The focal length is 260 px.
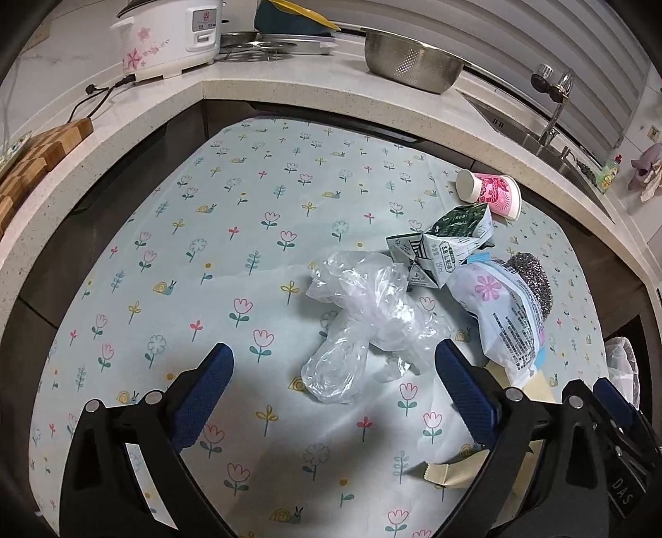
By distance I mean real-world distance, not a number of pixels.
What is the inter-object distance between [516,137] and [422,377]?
3.147 ft

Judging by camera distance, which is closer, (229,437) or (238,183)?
(229,437)

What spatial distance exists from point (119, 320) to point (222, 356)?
0.14 m

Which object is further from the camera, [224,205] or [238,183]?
[238,183]

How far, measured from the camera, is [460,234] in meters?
0.20

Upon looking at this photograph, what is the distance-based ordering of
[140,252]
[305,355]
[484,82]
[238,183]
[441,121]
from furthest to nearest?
[484,82], [441,121], [238,183], [140,252], [305,355]

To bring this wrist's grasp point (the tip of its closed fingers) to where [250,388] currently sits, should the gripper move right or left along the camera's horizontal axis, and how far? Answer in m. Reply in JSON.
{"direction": "left", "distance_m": 0.053}

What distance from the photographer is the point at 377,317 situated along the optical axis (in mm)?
149

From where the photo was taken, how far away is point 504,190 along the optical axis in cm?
27.4

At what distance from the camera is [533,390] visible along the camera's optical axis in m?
0.14

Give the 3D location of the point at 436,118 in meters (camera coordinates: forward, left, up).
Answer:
(0.319, -0.161, 0.230)

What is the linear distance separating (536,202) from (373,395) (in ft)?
1.58

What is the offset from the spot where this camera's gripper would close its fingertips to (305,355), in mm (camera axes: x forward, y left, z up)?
(36, 18, -24)

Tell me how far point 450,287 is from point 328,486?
17.2cm

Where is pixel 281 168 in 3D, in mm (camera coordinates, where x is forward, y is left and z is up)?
(289, 62, 122)

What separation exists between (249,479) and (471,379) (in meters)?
0.14

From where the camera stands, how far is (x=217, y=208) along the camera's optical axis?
0.24 meters

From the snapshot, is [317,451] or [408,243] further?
[408,243]

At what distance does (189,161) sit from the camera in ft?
0.93

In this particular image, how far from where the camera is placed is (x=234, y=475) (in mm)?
110

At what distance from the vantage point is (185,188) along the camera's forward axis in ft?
0.82

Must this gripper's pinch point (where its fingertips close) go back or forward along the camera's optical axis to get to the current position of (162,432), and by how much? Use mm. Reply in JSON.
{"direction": "back", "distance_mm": 83}

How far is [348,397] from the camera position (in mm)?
153

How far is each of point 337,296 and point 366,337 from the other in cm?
3.1

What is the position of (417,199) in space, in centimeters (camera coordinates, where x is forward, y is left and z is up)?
(29.1, -10.5, 8.4)

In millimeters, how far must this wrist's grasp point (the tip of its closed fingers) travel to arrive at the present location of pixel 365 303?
30

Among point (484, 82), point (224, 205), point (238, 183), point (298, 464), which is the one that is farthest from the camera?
point (484, 82)
